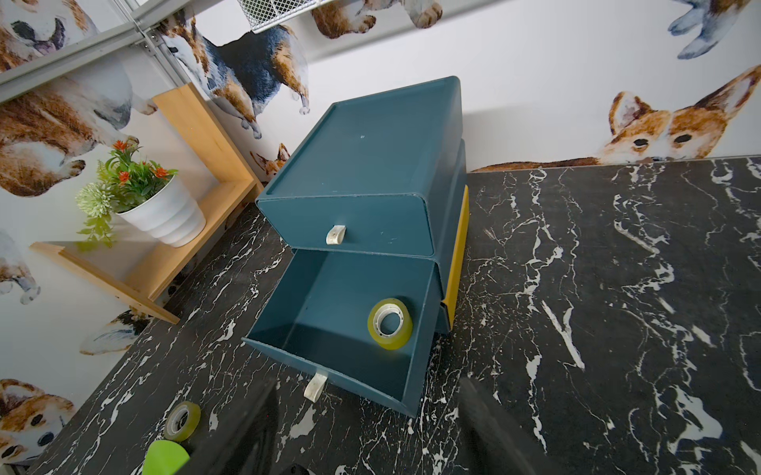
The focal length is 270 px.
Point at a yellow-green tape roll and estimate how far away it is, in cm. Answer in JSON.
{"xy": [389, 305], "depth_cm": 30.2}
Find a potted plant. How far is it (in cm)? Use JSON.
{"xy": [138, 192], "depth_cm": 53.7}
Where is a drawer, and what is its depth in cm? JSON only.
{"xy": [310, 332], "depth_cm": 33.9}
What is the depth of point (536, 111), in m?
0.456
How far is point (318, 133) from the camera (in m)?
0.355
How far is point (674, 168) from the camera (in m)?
0.400
